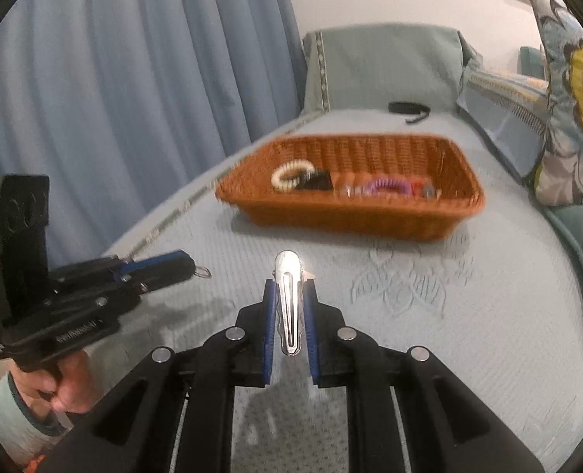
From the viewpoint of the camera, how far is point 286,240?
0.884 ft

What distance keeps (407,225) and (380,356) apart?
0.167 meters

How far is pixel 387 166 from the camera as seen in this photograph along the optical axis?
32.4cm

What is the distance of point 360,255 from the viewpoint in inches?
8.98

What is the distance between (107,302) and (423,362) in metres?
0.143

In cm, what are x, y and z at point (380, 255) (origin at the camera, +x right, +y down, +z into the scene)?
(8.7, 1.9, 22.1)

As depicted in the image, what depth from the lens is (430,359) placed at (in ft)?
0.205

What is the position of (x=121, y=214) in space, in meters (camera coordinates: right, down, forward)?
(-0.421, -0.052, 0.483)

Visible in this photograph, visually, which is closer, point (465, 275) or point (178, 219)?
point (465, 275)

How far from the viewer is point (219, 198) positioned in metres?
0.262

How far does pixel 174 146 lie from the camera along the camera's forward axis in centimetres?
56.4

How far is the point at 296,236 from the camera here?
0.890 ft

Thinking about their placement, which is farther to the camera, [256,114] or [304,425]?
[256,114]

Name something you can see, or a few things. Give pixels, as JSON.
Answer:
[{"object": "bedspread", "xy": [486, 328]}]

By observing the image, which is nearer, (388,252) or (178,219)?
(388,252)

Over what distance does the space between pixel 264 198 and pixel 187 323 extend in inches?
5.71

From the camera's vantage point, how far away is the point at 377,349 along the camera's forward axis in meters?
0.072

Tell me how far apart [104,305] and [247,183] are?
246 millimetres
